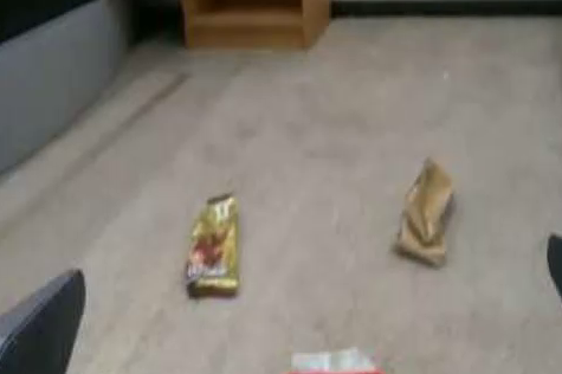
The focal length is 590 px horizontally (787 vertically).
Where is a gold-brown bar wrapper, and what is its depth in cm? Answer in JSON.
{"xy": [214, 262], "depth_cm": 84.1}
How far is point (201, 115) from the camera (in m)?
1.362
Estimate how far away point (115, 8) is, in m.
1.626
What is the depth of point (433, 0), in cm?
186.6
